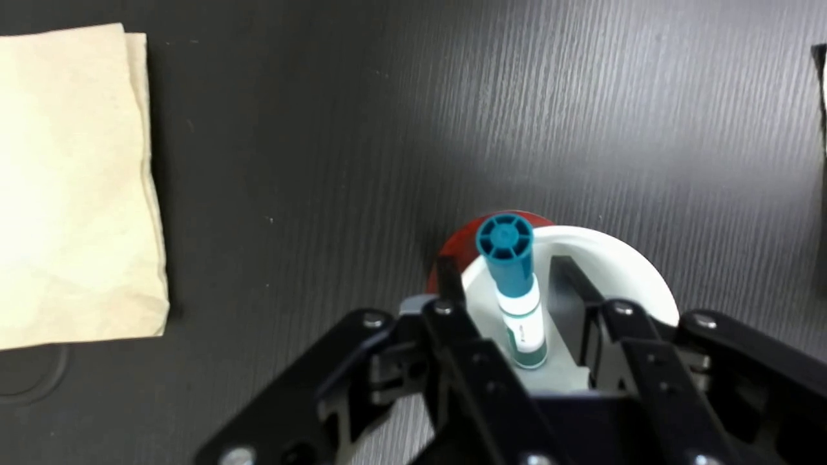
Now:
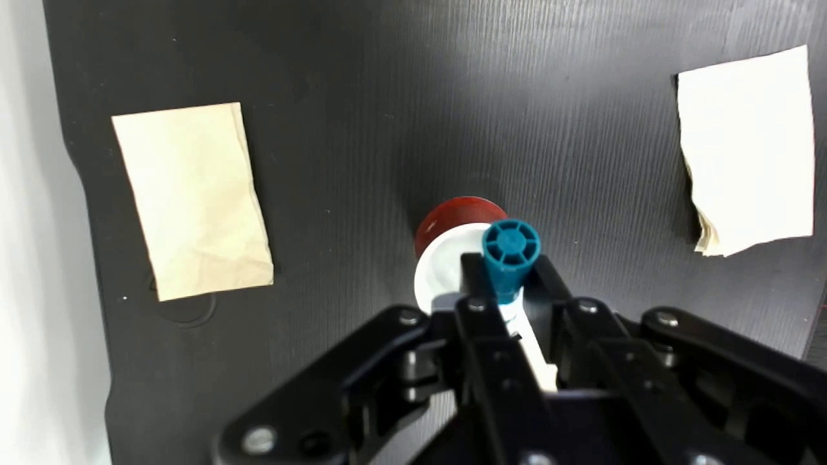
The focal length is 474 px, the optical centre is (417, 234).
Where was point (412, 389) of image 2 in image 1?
on the gripper
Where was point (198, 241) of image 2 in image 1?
[47, 254]
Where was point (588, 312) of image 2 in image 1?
on the gripper
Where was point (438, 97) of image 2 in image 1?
[460, 51]
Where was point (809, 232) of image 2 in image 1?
out of view
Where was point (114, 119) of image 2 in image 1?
out of view
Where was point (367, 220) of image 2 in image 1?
[333, 239]
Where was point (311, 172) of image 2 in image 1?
[249, 153]
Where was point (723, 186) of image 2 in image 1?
out of view
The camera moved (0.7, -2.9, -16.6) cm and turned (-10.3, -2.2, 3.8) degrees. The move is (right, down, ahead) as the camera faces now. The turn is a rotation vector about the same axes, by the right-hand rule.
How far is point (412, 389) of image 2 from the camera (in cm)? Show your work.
Match in image 1: it moves with the camera, so can't triangulate
Depth: about 12.2 cm
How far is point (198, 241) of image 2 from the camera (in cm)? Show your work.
Match in image 1: (47, 254)
Lens distortion: small
Without the rotation = (47, 254) rotated by (10.3, 2.2, -3.8) degrees = (73, 193)
Disparity in x = 73 - 198 = -125 px
Pixels from centre = 73 - 417 = -344 px
Depth = (focal length * move right - pixels from centre * move ahead) / disparity = (474 * 0.7 - (-344) * (-16.6)) / (-125) = (331.8 - 5710.4) / (-125) = -5378.6 / (-125) = 43.0 cm
